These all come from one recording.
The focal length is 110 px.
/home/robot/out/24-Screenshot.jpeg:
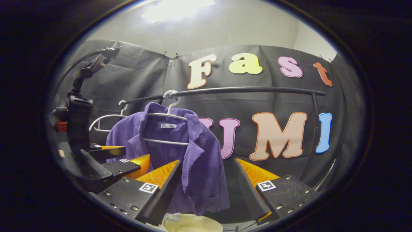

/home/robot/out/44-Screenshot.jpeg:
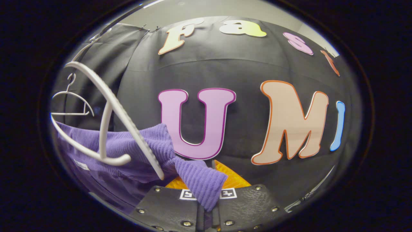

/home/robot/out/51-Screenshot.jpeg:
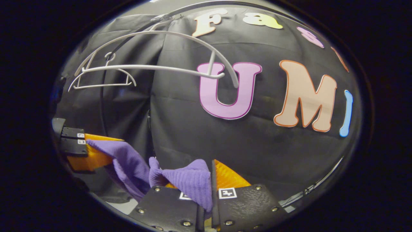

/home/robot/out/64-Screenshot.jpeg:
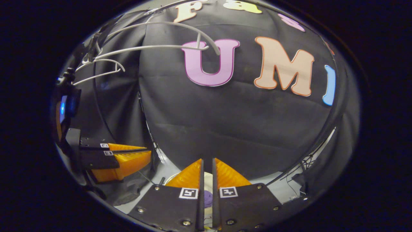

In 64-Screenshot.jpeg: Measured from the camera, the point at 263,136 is twenty-one inches away.
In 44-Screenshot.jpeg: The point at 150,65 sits seventeen inches from the camera.
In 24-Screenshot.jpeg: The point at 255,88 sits ten inches from the camera.
